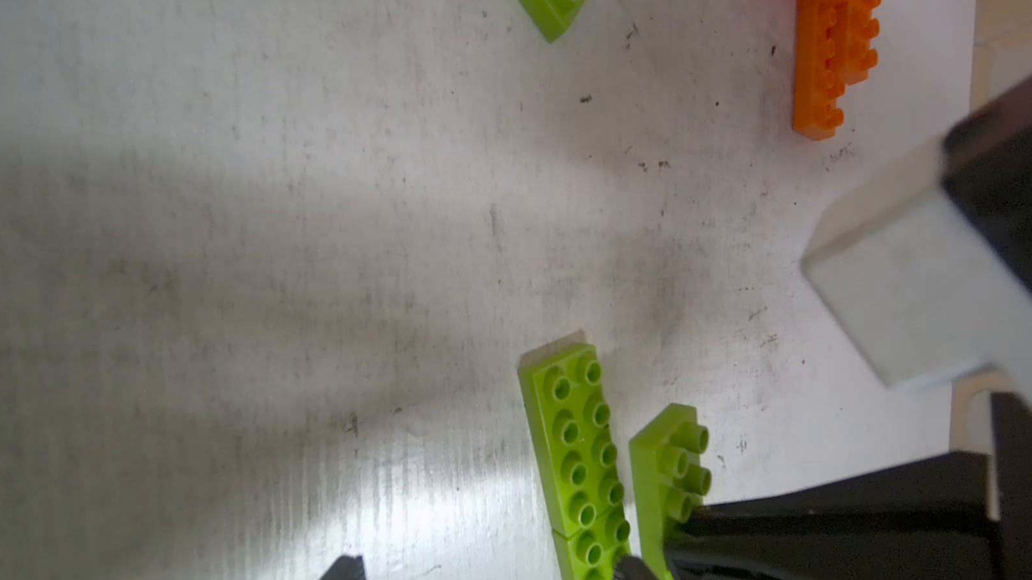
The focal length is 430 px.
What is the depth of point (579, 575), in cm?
16.8
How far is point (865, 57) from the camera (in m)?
0.249
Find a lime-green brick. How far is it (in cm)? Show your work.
Position in the image: (670, 479)
Edges: (636, 505), (700, 501)
Size in the image = sqrt((700 - 636)^2 + (505 - 501)^2) = 64 px
Actual size: about 2.3 cm
Distance = focal length * actual size / size in the image = 430 * 2.3 / 64 = 15.5 cm
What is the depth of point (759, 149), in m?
0.234
